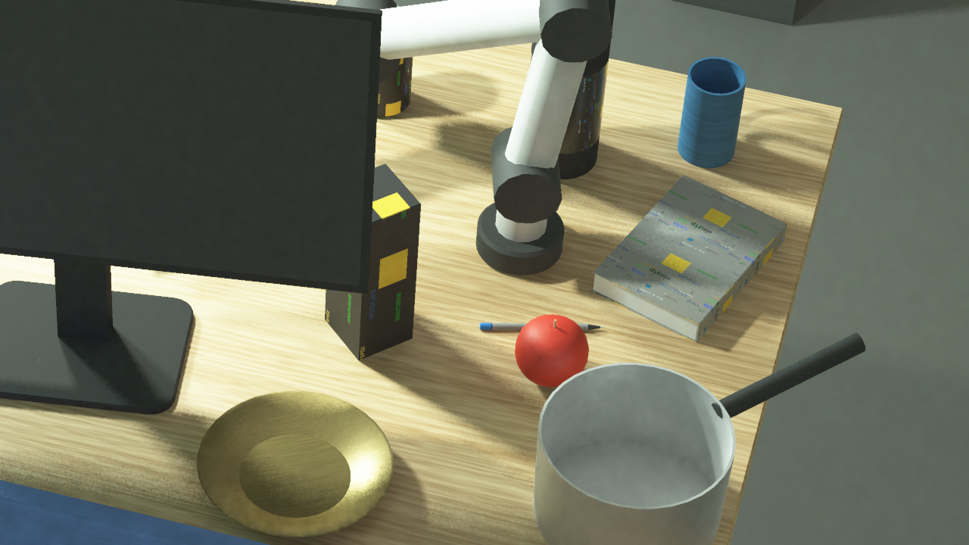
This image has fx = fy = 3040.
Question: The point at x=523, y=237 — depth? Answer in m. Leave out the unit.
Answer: 3.36

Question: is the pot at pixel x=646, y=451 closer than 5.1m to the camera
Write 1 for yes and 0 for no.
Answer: 1

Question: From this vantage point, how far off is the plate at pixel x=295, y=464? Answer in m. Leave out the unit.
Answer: 3.16

